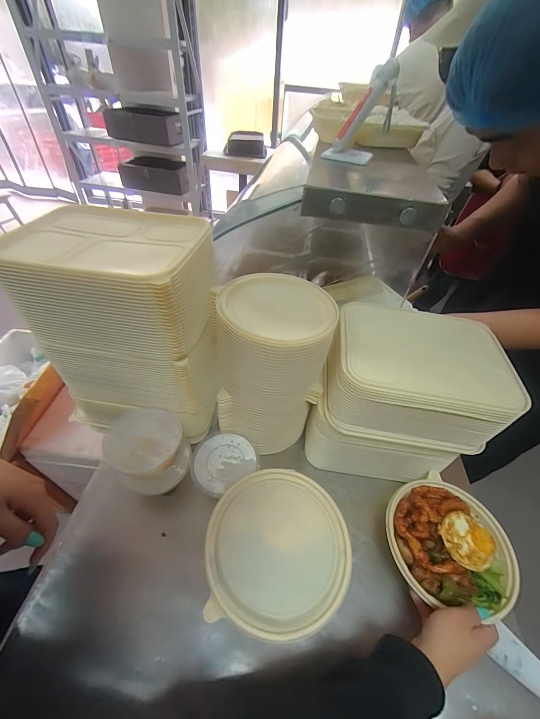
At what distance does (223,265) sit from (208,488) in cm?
80.5

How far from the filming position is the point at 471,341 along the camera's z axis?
1.496 feet

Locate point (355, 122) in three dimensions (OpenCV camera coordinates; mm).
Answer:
(148, -414, 507)

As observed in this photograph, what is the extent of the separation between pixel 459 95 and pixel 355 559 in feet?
2.34

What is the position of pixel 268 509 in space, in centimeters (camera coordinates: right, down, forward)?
(-0.2, 19.9, 38.6)

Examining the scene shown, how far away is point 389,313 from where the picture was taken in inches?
19.59

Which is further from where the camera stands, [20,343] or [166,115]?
[166,115]

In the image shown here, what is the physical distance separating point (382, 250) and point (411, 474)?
1.09m

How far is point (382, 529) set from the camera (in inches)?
19.61

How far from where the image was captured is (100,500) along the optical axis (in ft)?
1.65

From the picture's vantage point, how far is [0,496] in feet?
0.99

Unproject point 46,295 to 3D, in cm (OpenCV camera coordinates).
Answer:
(-28.3, -8.1, 36.8)

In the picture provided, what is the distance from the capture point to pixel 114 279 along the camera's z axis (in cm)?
33.0

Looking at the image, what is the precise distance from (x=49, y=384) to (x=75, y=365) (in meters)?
0.25

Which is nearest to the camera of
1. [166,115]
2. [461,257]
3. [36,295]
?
[36,295]

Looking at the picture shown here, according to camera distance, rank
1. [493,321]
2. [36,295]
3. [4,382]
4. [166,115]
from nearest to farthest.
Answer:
[36,295], [493,321], [4,382], [166,115]

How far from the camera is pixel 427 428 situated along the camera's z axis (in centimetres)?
42.3

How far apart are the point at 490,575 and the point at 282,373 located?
39.8cm

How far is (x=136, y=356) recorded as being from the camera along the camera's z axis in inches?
16.28

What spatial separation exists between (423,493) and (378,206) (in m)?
0.45

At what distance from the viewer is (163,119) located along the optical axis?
2163 mm

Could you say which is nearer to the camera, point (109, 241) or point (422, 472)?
point (109, 241)

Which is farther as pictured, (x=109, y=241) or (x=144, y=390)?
(x=144, y=390)
